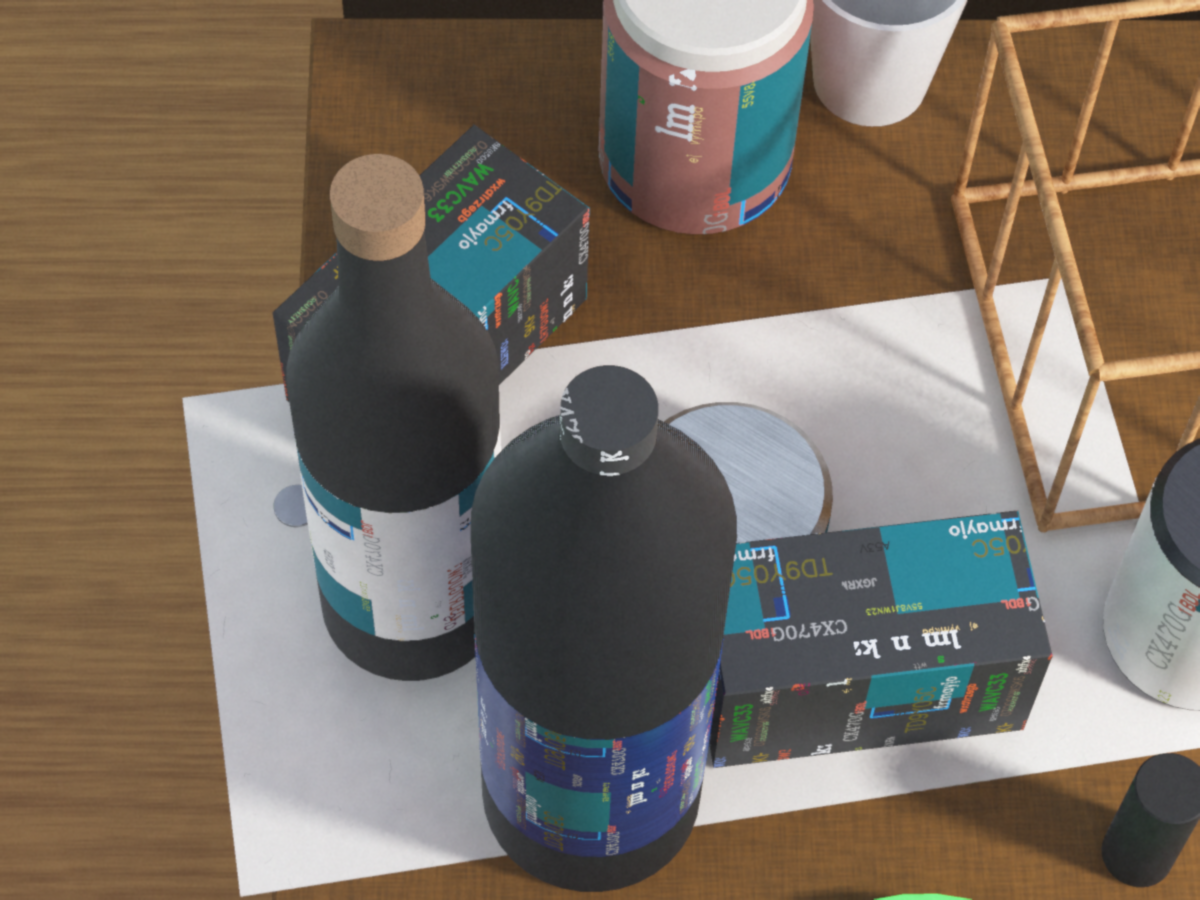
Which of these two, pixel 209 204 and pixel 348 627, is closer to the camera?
pixel 348 627

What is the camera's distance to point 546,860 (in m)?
1.09

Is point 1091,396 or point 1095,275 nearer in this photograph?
point 1091,396

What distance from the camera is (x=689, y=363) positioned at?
122.3cm

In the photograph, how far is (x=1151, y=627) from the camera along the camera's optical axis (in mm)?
1107

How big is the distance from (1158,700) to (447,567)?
30.2cm

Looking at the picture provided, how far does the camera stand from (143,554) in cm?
203.1

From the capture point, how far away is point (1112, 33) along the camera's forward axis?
1.17 metres

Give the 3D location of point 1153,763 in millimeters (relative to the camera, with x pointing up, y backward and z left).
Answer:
(-119, -1062, -209)

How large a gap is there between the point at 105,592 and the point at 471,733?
929mm

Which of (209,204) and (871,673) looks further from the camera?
(209,204)

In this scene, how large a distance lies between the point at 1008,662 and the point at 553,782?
18.9 cm

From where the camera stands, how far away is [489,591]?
3.002ft

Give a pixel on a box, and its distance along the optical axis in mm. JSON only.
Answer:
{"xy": [878, 639], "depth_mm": 1080}

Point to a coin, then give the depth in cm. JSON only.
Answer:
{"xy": [291, 506], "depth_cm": 118.4}

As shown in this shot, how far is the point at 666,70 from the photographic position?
3.787ft

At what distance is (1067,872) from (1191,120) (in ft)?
1.12

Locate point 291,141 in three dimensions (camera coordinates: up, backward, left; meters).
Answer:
(0.242, -2.206, 0.242)

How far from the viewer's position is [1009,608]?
108.8 cm
